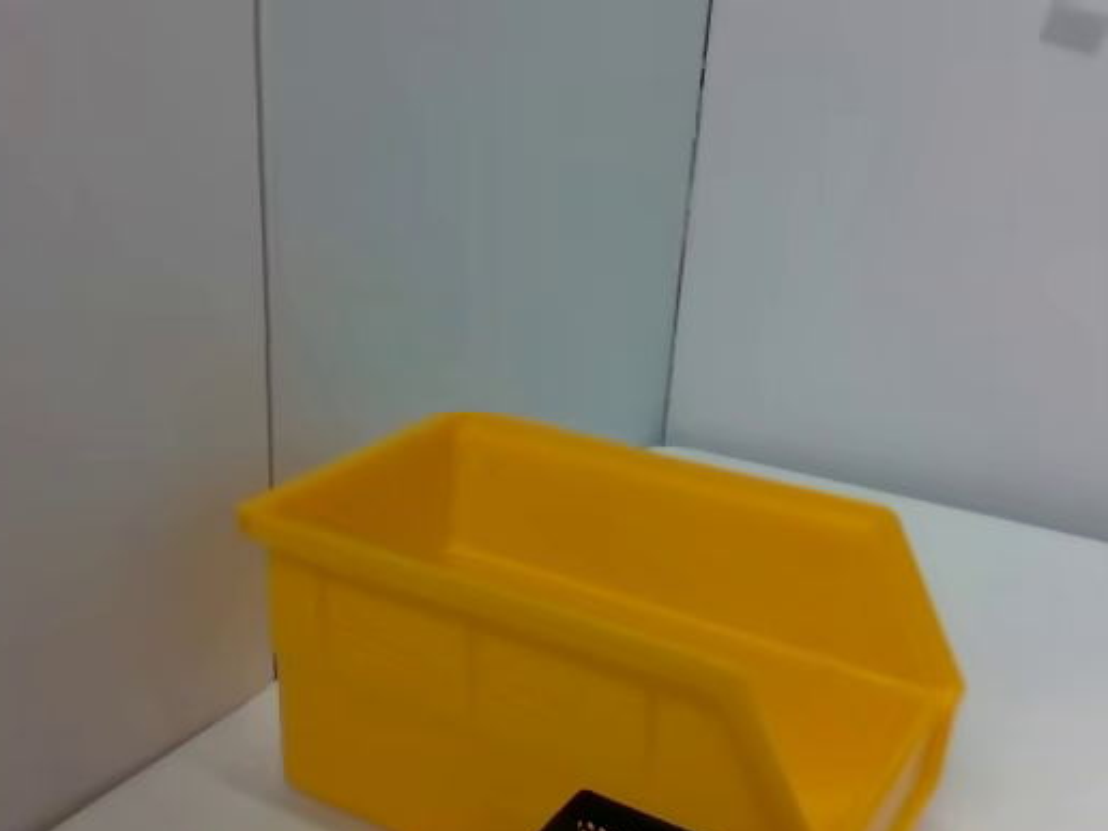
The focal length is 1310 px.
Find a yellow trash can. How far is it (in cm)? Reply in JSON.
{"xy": [529, 613], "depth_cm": 39.4}
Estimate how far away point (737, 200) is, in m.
0.82
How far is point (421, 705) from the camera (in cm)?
44.4
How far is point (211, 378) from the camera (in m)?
0.51
